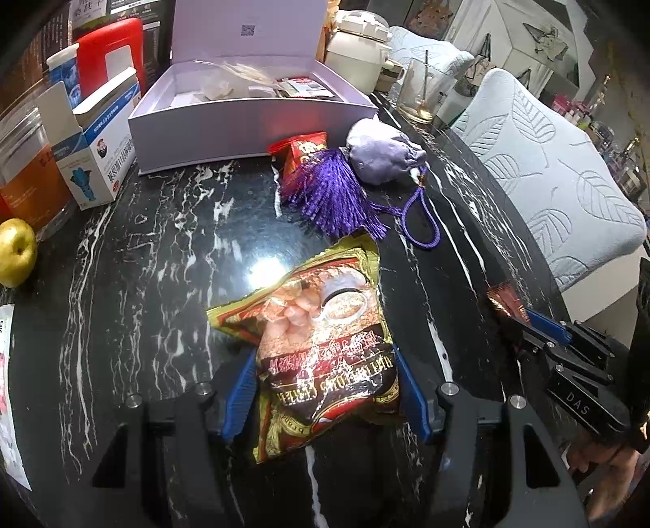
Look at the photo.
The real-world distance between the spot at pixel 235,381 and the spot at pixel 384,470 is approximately 10cm.
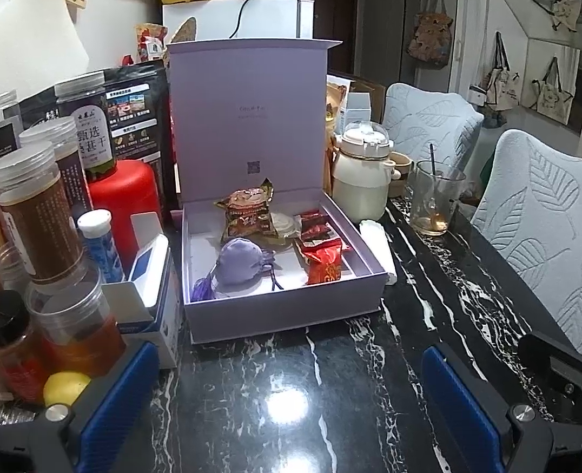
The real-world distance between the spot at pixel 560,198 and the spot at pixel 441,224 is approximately 24cm.
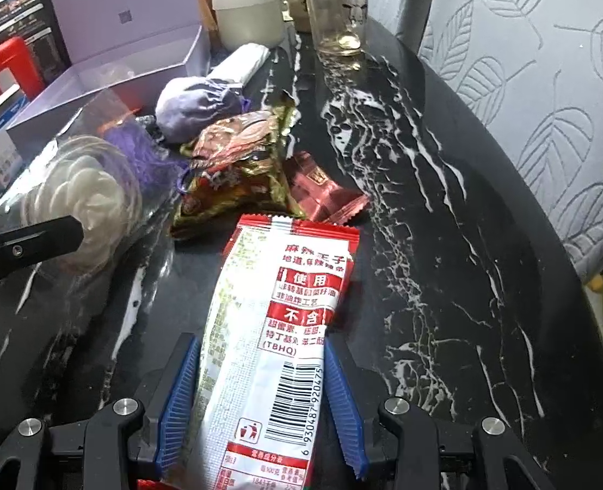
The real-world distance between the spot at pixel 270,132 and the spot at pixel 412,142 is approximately 13cm.
